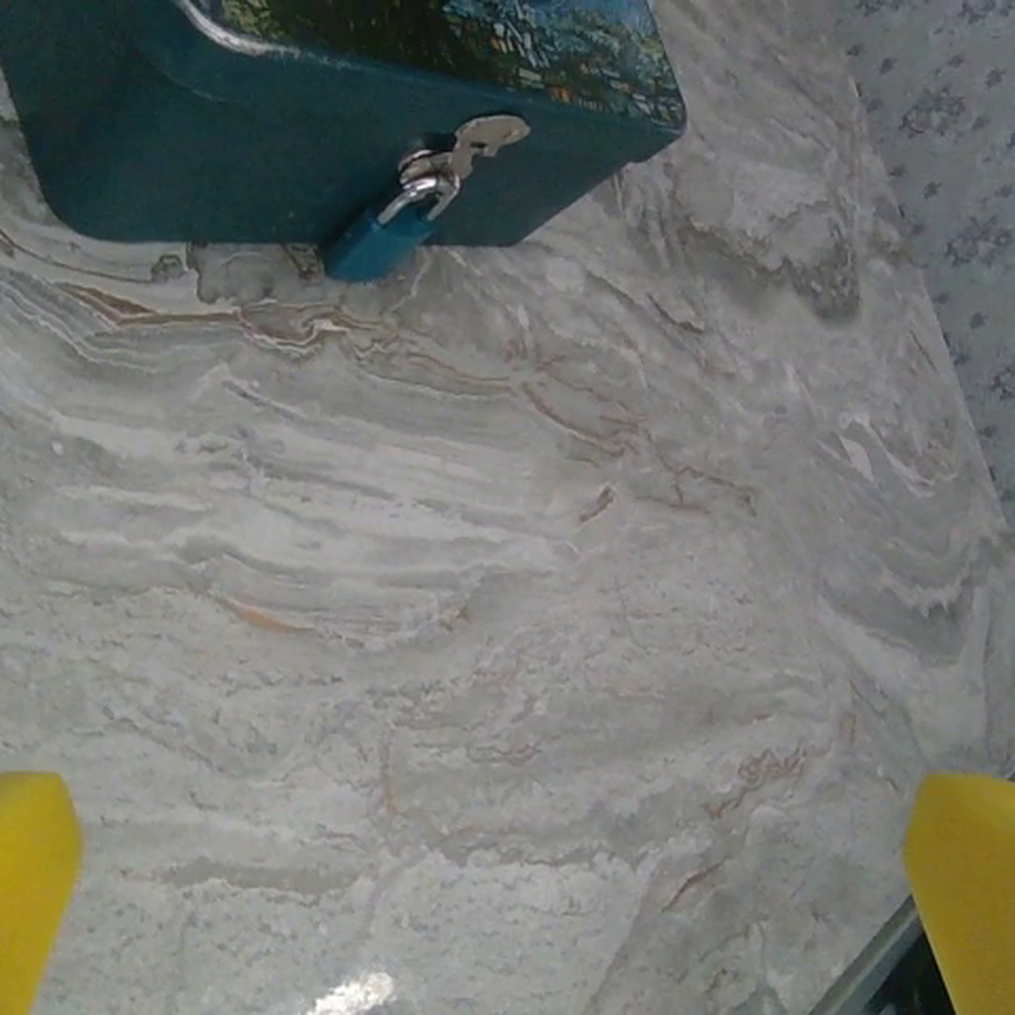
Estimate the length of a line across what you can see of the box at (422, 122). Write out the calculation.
Physical size: about 17.9 cm
Opposite edges: (22, 122), (684, 122)
Size in pixels = 684 - 22 = 662 px
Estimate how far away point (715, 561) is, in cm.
33.6
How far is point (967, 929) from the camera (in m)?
0.075
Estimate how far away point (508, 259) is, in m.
0.299
